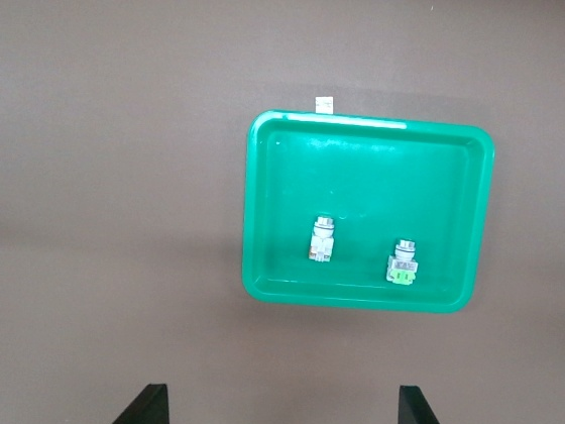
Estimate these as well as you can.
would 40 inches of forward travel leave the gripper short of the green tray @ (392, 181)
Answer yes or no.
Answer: No
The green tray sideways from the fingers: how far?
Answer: Just about 5.0 inches to the right.
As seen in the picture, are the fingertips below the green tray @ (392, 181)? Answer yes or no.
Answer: Yes.
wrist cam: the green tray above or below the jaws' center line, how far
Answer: Looks like 4.7 inches up.
